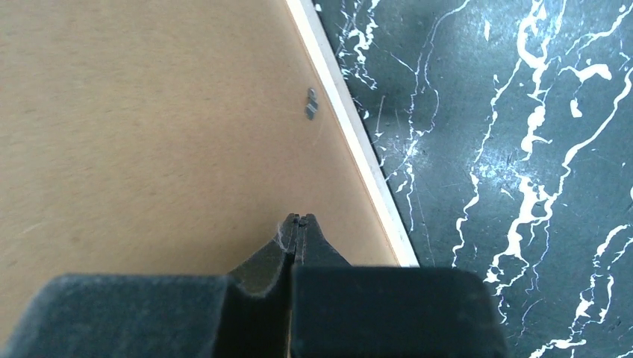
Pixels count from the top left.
d(the surface at (555, 123), the surface at (148, 166)) (inches) = 8.7
the surface at (462, 259) depth (from camera) (inches) = 9.8
the surface at (148, 166) vs the surface at (524, 317) nearer = surface at (148, 166)
depth at the surface at (555, 123) (inches) = 7.6
the surface at (346, 71) camera distance (inches) = 8.6
the surface at (33, 98) camera depth (inches) = 4.0
est. distance the surface at (163, 92) to the surface at (462, 259) (inches) = 9.1
the surface at (163, 92) distance to camera (inches) = 5.2
